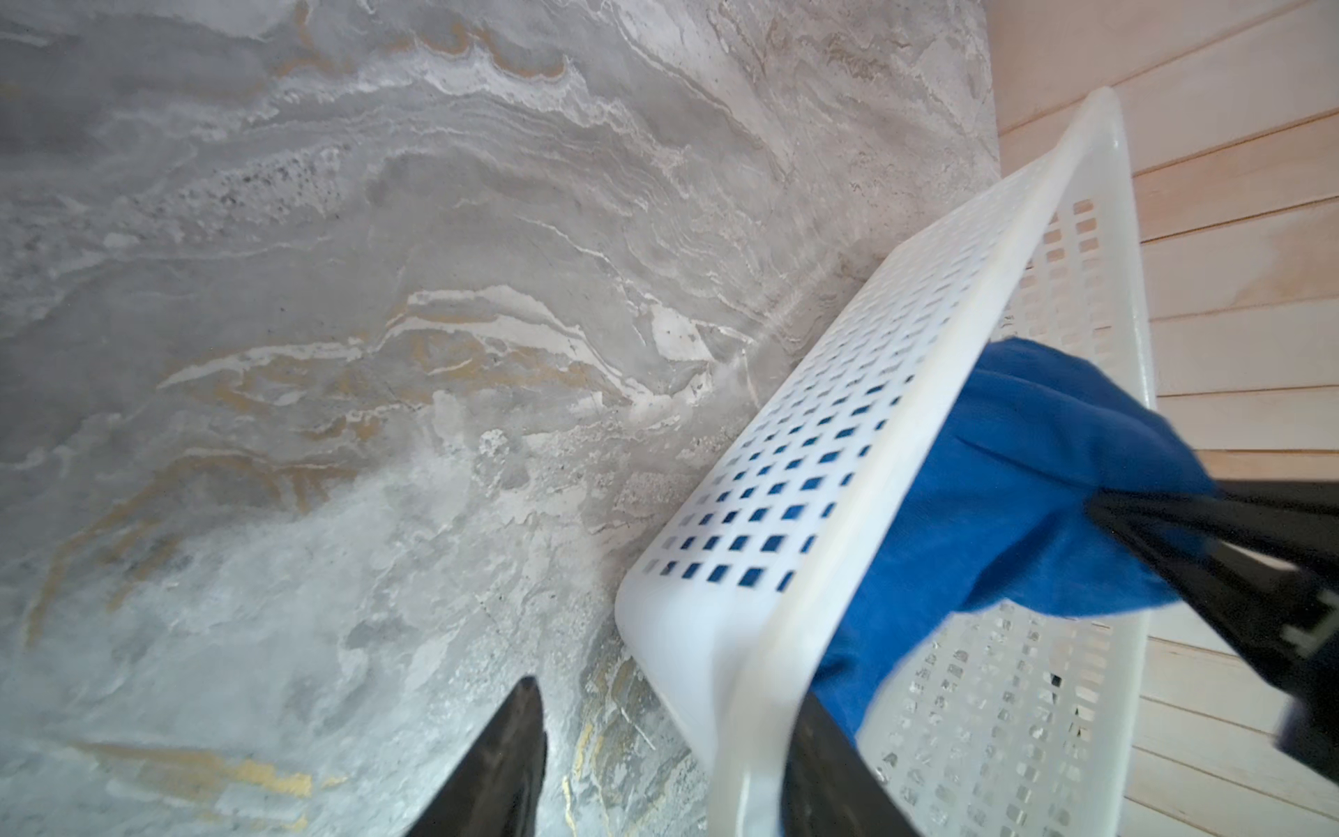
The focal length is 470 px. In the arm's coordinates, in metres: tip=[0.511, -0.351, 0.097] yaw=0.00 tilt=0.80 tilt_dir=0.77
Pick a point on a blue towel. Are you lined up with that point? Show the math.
Blue towel: at (1013, 492)
Where the gripper would land if lowered straight down: (652, 701)
Offset right in the picture ≈ 0.185 m
Offset up in the picture ≈ 0.031 m
Picture right, in the arm's axes = (cos(yaw), sin(yaw)) = (cos(0.00), sin(0.00)) = (1.000, 0.000)
Picture up, in the arm's axes = (-sin(yaw), cos(yaw)) = (0.000, 1.000)
Move = offset right × picture right + offset up × picture up = 0.185 × (1.000, 0.000) + 0.031 × (0.000, 1.000) = (0.185, 0.031) m
Target = tip + move = (0.511, -0.351) + (0.185, 0.031) = (0.696, -0.320) m
Length of the move = √(0.185² + 0.031²) = 0.188 m
Lined up (within 0.02 m)? 0.188 ≥ 0.02, so no
